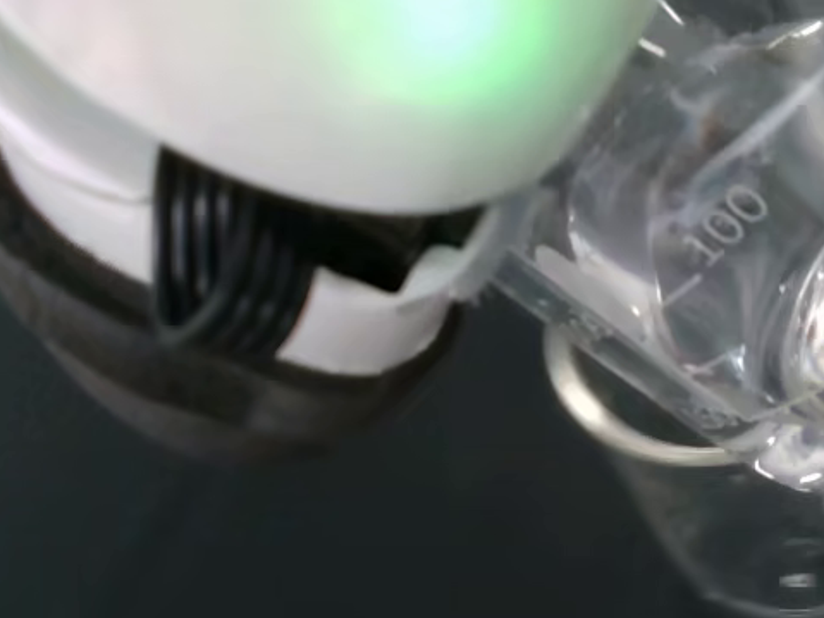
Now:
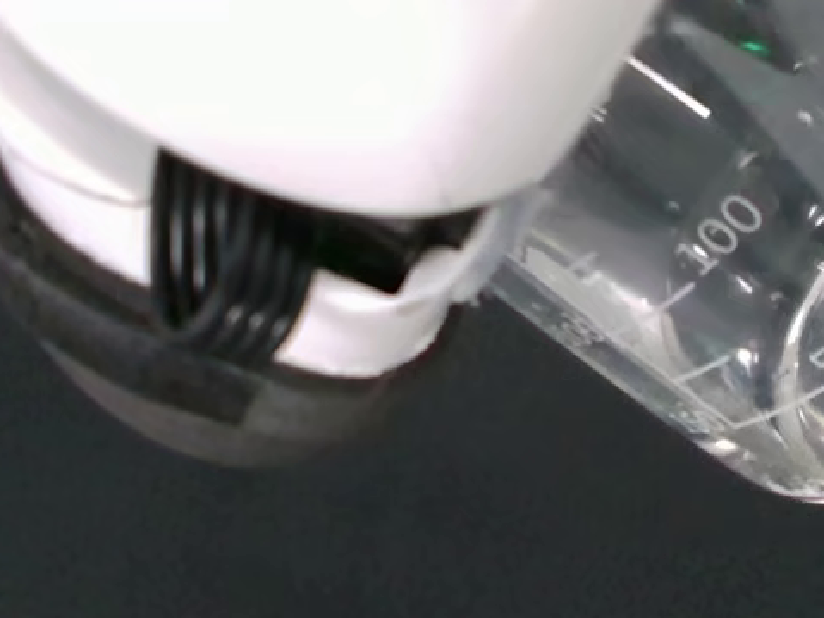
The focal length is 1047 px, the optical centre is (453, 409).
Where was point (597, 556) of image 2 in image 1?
out of view
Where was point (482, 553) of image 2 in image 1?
out of view
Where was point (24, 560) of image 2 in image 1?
out of view
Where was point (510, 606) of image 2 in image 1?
out of view
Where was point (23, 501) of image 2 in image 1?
out of view
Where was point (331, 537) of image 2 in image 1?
out of view
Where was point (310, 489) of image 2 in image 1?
out of view
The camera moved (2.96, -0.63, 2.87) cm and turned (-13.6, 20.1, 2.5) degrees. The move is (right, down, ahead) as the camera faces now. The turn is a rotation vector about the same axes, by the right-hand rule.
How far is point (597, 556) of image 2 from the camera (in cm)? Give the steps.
Match in image 1: out of view, so can't triangulate
Estimated depth ≈ 24.0 cm
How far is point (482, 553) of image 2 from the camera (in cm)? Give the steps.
Match in image 1: out of view, so can't triangulate
Estimated depth ≈ 24.3 cm
